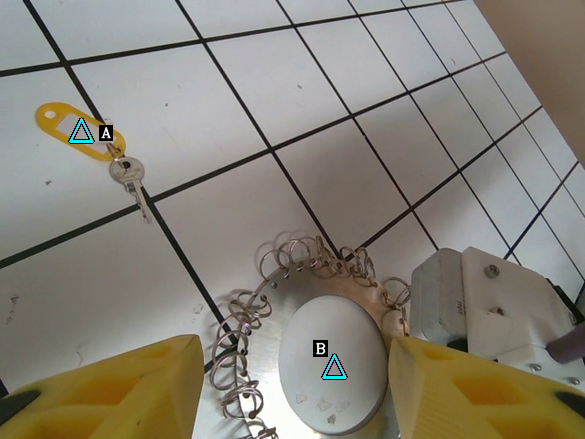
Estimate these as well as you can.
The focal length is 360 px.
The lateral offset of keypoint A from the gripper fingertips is 13 centimeters left.
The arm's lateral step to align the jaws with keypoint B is 3 centimeters right.
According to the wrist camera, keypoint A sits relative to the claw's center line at 3 centimeters up.
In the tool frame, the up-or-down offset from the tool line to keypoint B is 12 centimeters down.
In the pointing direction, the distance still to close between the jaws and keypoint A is 14 centimeters.
